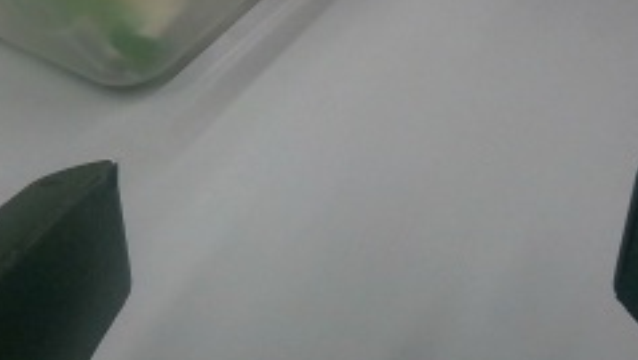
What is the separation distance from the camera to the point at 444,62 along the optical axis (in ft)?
0.71

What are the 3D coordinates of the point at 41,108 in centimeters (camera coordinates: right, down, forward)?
(-11.1, -2.9, 23.5)

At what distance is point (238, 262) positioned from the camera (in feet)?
0.56

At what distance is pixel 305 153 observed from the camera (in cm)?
19.7

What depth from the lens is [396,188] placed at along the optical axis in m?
0.18

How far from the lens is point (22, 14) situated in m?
0.22

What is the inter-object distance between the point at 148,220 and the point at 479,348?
0.11m

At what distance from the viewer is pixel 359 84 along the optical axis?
0.22 metres

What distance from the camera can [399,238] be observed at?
0.17 metres

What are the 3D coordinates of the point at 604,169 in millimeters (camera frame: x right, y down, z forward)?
(87, -3, 174)

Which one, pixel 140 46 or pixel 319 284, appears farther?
pixel 140 46

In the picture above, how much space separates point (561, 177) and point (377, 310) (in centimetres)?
7.1

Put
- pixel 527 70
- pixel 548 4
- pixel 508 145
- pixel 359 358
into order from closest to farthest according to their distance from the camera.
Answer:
pixel 359 358, pixel 508 145, pixel 527 70, pixel 548 4

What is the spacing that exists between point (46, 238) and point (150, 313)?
0.309ft

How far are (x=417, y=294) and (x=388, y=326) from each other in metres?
0.01

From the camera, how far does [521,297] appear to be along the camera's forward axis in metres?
0.15

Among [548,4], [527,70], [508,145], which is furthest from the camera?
[548,4]

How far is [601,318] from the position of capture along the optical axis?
0.14m

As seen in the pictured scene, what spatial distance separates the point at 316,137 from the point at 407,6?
3.13 inches

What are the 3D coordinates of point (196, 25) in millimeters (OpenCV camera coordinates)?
(-47, -60, 229)

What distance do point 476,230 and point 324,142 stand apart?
0.06 m

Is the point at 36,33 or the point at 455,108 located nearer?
the point at 455,108

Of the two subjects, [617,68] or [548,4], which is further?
[548,4]
